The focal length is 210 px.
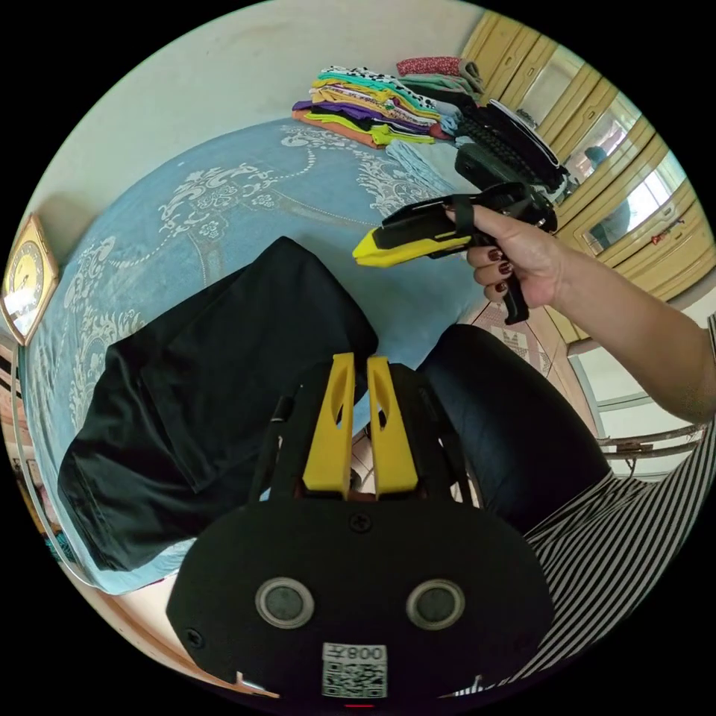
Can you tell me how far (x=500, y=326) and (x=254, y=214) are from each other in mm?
1763

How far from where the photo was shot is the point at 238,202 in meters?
0.422

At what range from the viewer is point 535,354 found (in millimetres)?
1503

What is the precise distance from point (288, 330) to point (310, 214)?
1.086 feet

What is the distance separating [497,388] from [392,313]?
0.251 meters

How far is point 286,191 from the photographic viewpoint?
0.454 m

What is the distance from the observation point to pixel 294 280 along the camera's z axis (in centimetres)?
36.6

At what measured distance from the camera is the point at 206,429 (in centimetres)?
28.8

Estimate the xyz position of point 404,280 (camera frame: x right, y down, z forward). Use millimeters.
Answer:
(99, -187, 437)

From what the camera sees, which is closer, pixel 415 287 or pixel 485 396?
pixel 485 396

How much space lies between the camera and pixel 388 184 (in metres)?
0.526

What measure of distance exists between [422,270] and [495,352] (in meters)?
0.246

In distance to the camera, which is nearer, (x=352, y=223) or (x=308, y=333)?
(x=308, y=333)

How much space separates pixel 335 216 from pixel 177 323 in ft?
1.453

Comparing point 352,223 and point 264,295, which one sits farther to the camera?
point 352,223

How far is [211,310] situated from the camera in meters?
0.331

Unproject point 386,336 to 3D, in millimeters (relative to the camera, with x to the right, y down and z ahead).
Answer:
(52, -56, 402)

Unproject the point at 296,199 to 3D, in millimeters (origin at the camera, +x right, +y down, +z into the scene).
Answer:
(-173, -450, 450)

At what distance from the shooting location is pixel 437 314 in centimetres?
43.8

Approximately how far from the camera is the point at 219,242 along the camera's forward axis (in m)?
0.386

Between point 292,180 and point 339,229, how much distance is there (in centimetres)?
28.0
